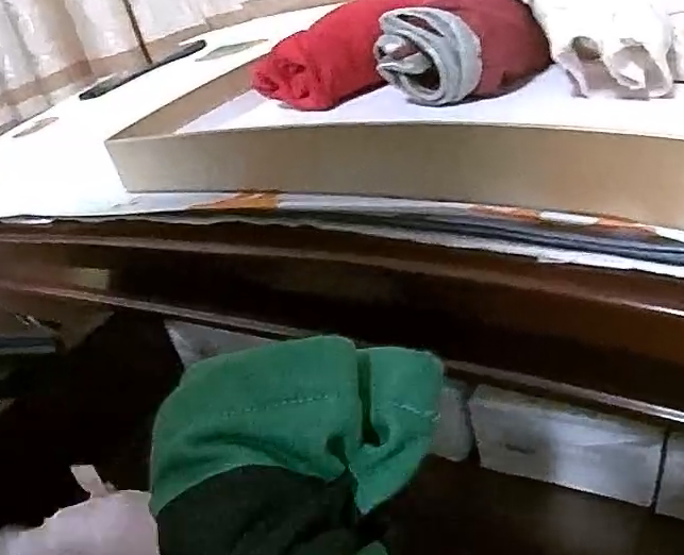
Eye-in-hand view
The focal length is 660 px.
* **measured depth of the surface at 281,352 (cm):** 13.1
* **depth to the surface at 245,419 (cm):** 12.1
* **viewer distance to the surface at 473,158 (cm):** 21.1
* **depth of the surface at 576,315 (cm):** 18.5
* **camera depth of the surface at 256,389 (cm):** 12.5
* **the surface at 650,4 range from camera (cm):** 25.6
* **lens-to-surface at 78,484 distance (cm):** 35.7
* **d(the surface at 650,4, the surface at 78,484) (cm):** 40.4
